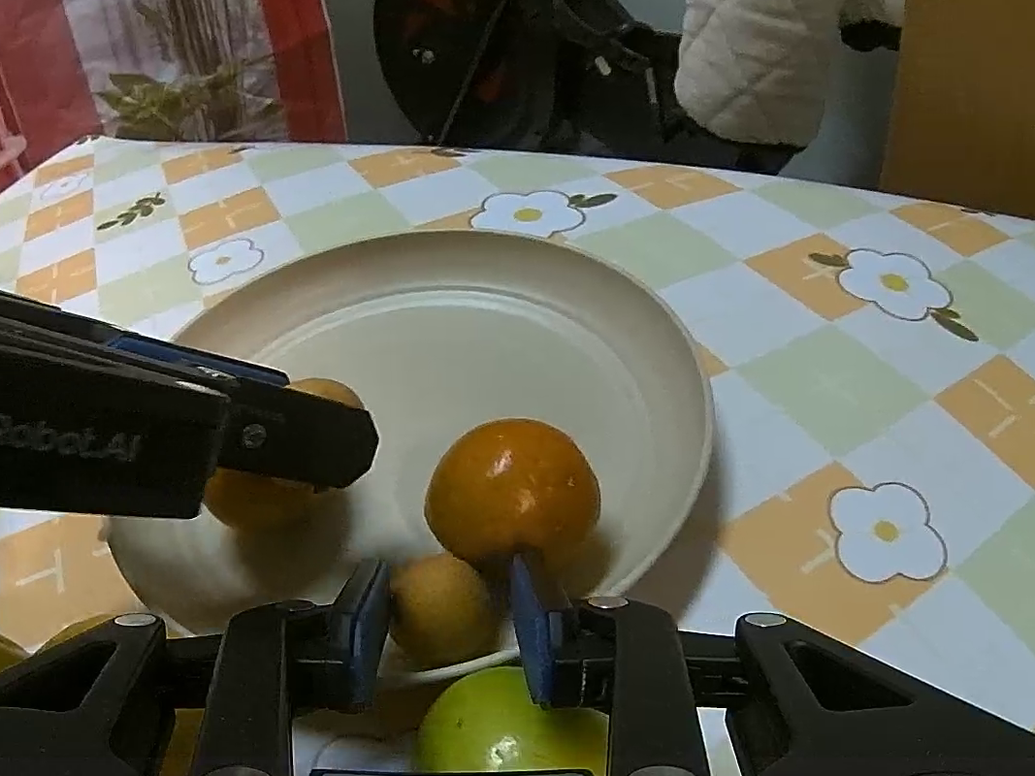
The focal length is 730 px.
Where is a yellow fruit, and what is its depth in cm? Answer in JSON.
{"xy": [443, 616], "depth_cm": 14.7}
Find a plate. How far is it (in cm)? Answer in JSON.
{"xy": [454, 332], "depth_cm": 27.9}
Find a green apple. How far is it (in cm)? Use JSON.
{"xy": [481, 726], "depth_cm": 13.3}
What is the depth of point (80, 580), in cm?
22.1
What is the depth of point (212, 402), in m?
0.092
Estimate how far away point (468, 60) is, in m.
1.179
